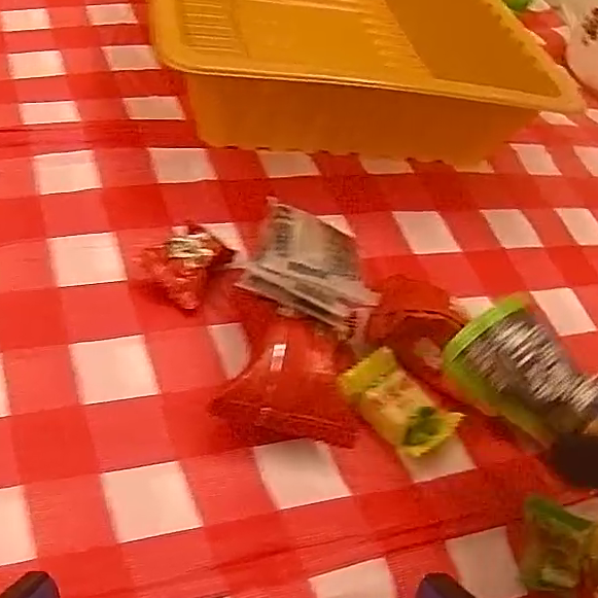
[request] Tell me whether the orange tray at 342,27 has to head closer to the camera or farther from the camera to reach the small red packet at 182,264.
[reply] Closer
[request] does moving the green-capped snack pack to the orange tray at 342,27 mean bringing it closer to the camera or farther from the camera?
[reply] Farther
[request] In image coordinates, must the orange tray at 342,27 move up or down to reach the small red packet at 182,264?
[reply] Down
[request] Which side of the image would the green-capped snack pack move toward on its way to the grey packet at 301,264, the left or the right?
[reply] Left
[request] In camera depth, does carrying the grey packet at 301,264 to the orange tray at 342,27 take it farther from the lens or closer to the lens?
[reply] Farther
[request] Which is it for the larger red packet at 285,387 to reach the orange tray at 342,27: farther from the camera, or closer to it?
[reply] Farther
